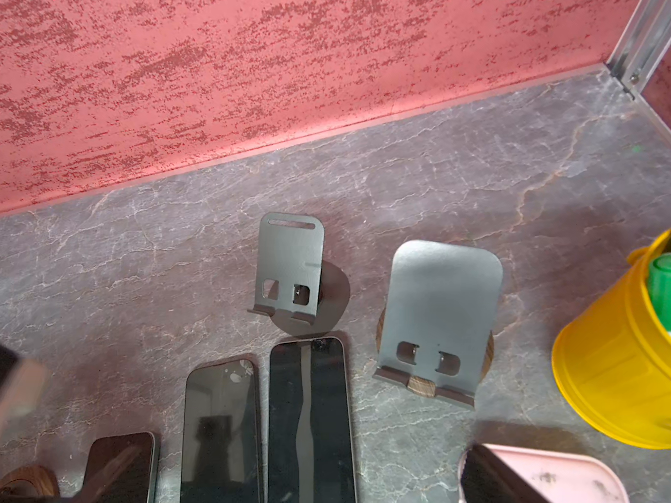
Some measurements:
**Question:** Please estimate how far the wooden disc at (423, 387) lies ahead of the gripper tips along its pointing axis.
[a] 0.118m
[b] 0.725m
[c] 0.216m
[d] 0.396m
**Answer:** [a]

**Question:** Lateral offset, tool tip to the all-black phone at (310, 455)?
**Answer:** Right: 0.011m

**Question:** is the gripper right of the wooden disc at (423, 387)
[a] No
[b] Yes
**Answer:** [a]

**Question:** Along the approach vector, what's the offset from the TCP to the all-black phone at (310, 455)?
[a] 0.115m
[b] 0.061m
**Answer:** [a]

